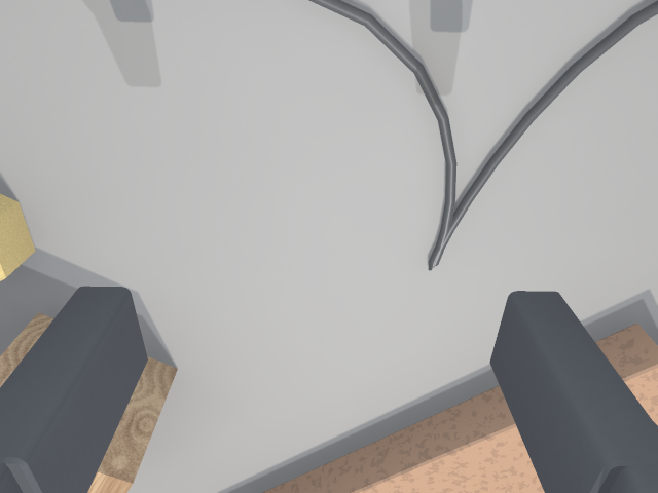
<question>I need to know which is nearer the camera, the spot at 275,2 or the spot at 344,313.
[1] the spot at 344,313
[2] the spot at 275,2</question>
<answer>[2] the spot at 275,2</answer>
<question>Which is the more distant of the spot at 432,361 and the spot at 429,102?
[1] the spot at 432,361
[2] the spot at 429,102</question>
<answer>[1] the spot at 432,361</answer>
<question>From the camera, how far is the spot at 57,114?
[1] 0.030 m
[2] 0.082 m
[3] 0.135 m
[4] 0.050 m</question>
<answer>[3] 0.135 m</answer>
